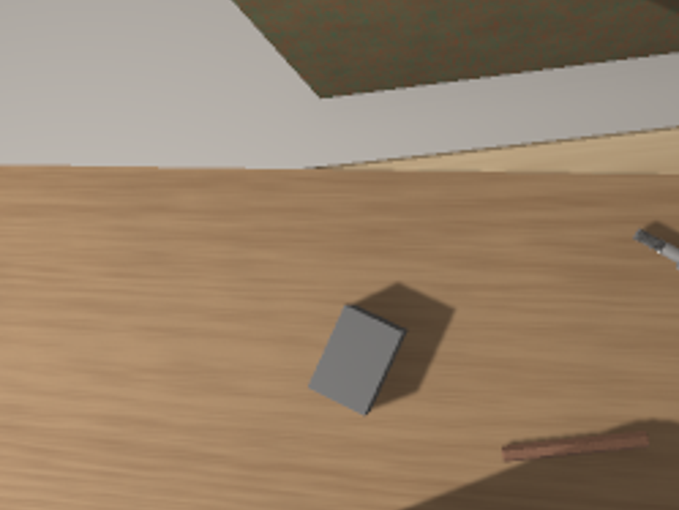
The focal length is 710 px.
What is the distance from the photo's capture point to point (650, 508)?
30.9 cm

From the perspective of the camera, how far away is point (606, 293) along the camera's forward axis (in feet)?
1.043

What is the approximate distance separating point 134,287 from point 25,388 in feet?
0.265

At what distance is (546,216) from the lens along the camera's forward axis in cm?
32.5

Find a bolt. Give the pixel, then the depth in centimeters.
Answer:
(669, 249), 30.6 centimeters

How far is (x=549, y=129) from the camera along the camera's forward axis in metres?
1.199

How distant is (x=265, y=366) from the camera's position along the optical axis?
1.150 ft

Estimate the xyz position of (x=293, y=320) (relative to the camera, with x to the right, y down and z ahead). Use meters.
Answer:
(-0.022, 0.033, 0.349)

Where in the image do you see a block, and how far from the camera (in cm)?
(358, 358), 32.2 cm

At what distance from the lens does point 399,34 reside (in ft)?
3.280

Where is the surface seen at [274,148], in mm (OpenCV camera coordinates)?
(-116, -192, 1302)

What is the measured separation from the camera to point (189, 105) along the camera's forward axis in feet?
4.401

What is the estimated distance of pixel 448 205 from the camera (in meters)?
0.335
